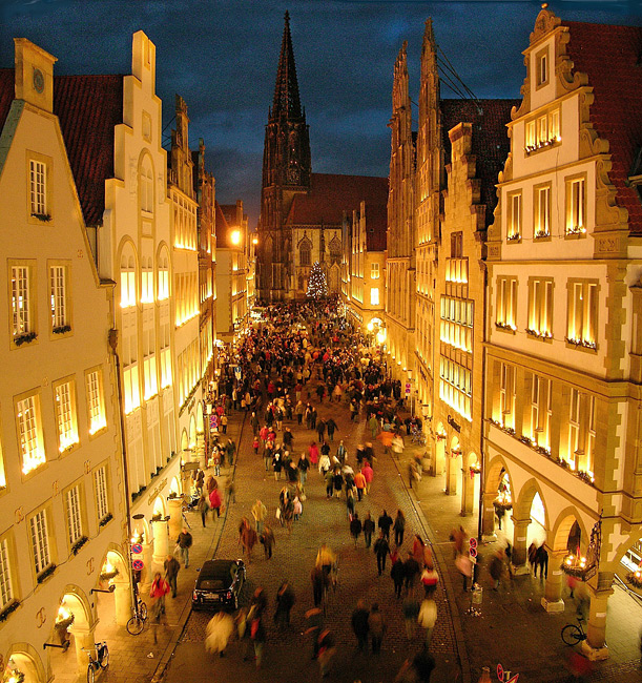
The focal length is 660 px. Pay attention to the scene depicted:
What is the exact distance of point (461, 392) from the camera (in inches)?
924

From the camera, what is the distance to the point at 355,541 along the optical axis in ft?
66.8

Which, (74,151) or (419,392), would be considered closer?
(74,151)

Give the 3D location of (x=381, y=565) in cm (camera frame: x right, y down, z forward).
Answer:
(169, 621, 1822)

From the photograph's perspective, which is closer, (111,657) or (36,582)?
(36,582)

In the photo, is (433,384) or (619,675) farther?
(433,384)

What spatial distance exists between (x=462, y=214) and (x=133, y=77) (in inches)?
470

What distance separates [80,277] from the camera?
13.6m

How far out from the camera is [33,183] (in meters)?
11.7

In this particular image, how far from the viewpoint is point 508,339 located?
18.8 m

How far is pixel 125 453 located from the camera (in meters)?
15.9

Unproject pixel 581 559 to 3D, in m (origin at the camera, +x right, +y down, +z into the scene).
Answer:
(5.78, 4.83, 14.59)

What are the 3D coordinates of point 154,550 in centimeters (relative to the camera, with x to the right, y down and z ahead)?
(-489, 614, 1938)

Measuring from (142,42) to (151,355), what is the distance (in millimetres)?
8904

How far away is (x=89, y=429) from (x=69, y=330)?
2.27 meters

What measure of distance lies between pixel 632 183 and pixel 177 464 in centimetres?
1620

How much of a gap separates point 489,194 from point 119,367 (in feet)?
47.9

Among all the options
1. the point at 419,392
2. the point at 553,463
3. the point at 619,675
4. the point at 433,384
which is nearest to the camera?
the point at 619,675

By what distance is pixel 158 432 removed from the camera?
19859mm

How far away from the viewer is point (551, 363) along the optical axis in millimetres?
15797

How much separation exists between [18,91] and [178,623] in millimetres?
12004

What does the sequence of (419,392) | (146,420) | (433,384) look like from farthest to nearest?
(419,392) → (433,384) → (146,420)

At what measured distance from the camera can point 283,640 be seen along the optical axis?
1496cm
